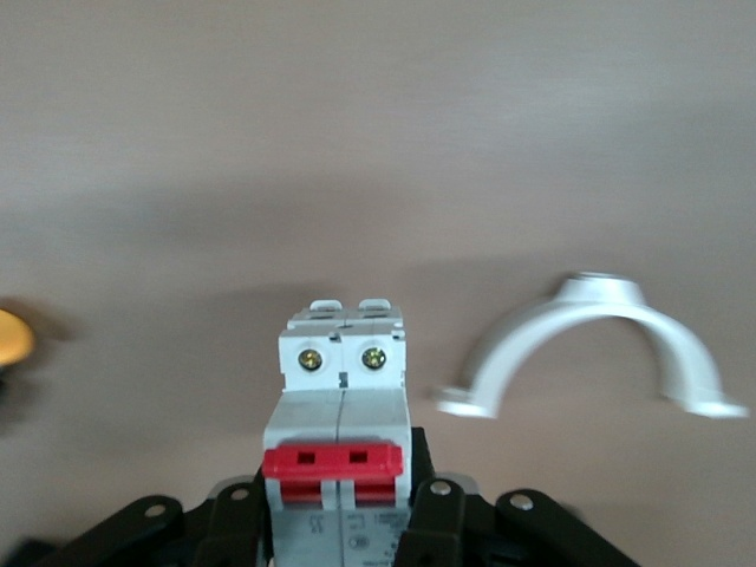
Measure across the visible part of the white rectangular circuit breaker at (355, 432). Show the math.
Real size ~ 3.7 cm
Endpoints: (264, 432), (410, 432)
Size in pixels = 410 - 264 = 146 px
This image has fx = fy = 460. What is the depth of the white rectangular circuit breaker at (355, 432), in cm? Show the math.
Distance from the camera = focal length * real size / size in pixels = 460 * 3.7 / 146 = 11.7 cm
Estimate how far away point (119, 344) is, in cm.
23.9
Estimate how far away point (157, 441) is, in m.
0.25
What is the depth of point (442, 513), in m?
0.10
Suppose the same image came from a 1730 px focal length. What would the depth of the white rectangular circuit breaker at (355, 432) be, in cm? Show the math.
Distance from the camera = focal length * real size / size in pixels = 1730 * 3.7 / 146 = 43.8 cm
